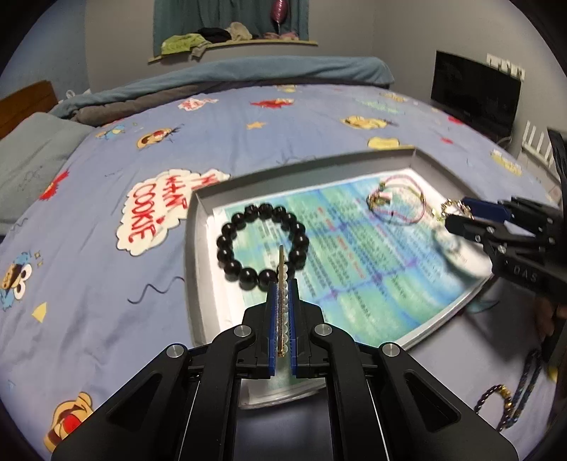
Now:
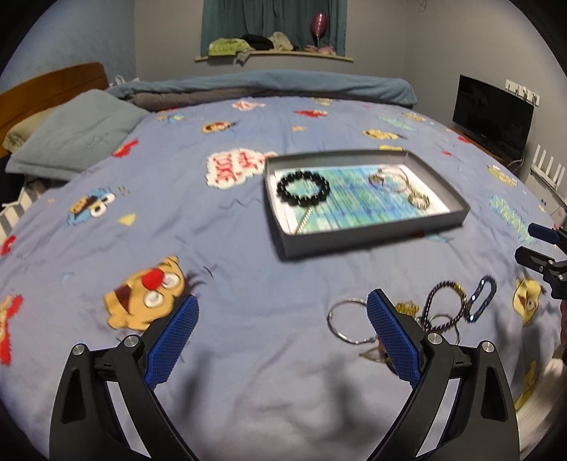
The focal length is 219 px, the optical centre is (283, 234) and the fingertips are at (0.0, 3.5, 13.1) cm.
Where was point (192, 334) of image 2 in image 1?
out of view
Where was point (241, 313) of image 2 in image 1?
out of view
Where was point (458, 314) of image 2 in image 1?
[498, 426]
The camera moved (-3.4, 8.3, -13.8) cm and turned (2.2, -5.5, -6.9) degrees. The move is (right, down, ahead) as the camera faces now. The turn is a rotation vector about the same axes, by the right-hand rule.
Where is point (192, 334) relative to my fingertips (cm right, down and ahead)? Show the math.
Match in image 1: out of view, so can't triangulate
Depth by eye ≈ 15.6 cm
Right of the camera ≈ -7.5 cm
Down from the camera ≈ 8.3 cm
Offset = (right, down, depth) − fingertips = (-7.5, 8.3, 15.6) − (0.0, 3.5, 13.1) = (-7.5, 4.8, 2.5) cm
Between the fingers? no
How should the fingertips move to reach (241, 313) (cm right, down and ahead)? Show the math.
Match in image 1: out of view, so can't triangulate
Depth by eye ≈ 17.8 cm
Right of the camera ≈ -3.7 cm
Down from the camera ≈ 6.8 cm
Offset = (right, down, depth) − fingertips = (-3.7, 6.8, 17.8) − (0.0, 3.5, 13.1) = (-3.7, 3.3, 4.7) cm
Between the fingers? no
